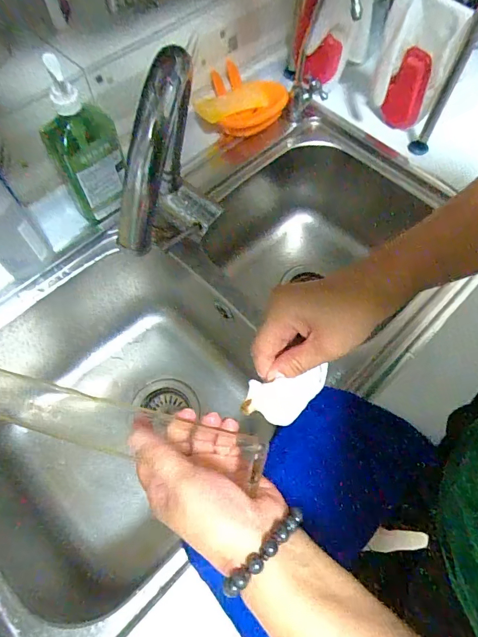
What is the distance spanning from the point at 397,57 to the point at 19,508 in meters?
0.797

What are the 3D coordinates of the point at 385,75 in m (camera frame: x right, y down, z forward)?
(0.211, -0.350, 0.572)

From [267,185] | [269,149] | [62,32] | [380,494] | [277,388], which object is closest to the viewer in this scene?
[277,388]

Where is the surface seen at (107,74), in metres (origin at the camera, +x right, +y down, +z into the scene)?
(-0.165, -0.306, 0.496)

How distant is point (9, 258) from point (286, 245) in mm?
476

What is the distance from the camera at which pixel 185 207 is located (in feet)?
1.626

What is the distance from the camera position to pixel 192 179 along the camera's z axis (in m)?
0.630

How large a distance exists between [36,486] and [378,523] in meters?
0.453

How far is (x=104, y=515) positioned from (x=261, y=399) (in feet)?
1.331

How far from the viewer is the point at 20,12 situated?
46.9cm

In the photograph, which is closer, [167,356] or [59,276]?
[59,276]

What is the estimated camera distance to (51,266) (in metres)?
0.525

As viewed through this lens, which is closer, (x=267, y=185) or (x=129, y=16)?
(x=129, y=16)

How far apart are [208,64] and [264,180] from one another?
204 millimetres

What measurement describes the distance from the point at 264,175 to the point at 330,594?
636mm

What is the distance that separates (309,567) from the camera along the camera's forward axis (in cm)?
25.0

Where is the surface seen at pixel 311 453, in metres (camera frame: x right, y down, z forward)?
(0.077, 0.142, 0.422)

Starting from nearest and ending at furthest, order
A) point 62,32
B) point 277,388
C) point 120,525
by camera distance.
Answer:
point 277,388
point 62,32
point 120,525

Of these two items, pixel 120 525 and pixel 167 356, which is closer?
pixel 120 525

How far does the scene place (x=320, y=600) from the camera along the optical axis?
0.235 meters

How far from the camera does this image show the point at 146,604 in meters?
0.375

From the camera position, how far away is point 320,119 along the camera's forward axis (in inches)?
26.22

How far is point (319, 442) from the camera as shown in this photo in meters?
0.427
